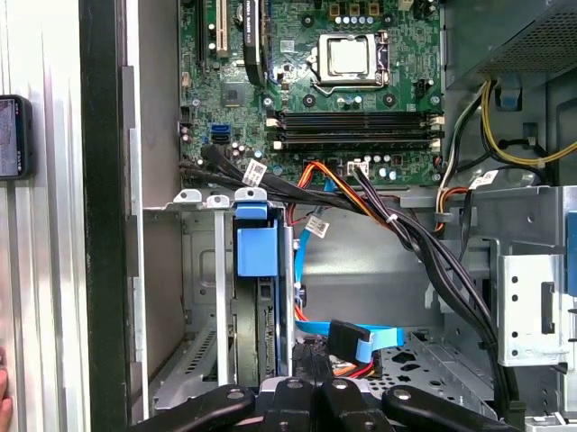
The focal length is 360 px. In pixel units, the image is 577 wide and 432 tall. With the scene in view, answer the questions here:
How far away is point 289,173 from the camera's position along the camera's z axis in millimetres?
331

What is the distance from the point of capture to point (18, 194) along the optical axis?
34.7cm

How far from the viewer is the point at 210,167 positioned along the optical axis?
326mm

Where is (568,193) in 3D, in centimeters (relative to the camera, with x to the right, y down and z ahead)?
(15.1, -1.5, 19.0)

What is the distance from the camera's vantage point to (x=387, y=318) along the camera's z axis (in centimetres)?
35.3

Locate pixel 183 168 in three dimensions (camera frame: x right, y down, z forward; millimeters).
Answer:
(-89, -44, 302)

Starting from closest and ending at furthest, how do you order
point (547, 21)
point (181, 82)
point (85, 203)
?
point (85, 203)
point (547, 21)
point (181, 82)

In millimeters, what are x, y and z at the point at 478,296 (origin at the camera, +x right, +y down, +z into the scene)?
(126, 51, 235)

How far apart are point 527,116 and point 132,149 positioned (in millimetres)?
359

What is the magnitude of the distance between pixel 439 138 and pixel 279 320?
0.725 feet

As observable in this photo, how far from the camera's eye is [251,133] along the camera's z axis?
0.329 metres

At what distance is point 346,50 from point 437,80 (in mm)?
91

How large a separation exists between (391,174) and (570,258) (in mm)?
162

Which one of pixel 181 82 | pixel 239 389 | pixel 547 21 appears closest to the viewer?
pixel 239 389

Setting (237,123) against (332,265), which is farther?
(332,265)

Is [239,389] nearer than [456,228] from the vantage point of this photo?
Yes

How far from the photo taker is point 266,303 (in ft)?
0.649

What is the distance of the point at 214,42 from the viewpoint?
32.6cm

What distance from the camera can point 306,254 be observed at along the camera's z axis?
350 mm

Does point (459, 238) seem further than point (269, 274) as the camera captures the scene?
Yes

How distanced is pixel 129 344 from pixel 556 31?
324mm

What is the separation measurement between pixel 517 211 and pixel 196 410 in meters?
0.223

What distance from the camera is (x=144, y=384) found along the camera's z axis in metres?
0.184
